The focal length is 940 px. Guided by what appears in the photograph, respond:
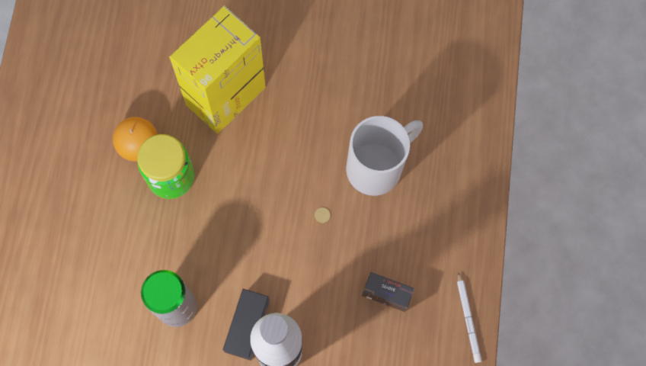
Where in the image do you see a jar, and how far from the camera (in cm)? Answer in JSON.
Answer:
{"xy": [165, 166], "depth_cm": 119.7}

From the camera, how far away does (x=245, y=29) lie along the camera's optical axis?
1169 mm

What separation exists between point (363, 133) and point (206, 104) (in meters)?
0.210

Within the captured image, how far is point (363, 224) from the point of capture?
128.2 cm

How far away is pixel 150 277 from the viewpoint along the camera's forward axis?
1121mm

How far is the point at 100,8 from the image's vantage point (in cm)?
136.1

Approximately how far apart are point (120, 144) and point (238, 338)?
301 millimetres

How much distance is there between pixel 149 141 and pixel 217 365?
30.3 centimetres

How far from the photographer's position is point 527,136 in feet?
6.560

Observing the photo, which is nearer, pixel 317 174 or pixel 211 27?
pixel 211 27

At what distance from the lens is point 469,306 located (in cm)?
125.4

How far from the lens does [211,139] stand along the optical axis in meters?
1.310

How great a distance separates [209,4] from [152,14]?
83 mm

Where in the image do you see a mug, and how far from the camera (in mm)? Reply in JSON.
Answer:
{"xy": [378, 153], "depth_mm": 1305}

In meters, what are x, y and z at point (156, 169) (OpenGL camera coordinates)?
(-0.211, 0.017, -1.195)

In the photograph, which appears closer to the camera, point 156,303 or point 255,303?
point 156,303

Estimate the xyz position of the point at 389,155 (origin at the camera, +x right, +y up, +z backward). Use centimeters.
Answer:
(9.2, 3.7, -130.4)

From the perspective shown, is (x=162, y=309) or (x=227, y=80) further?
(x=227, y=80)

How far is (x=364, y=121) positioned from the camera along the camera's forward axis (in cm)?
120.5
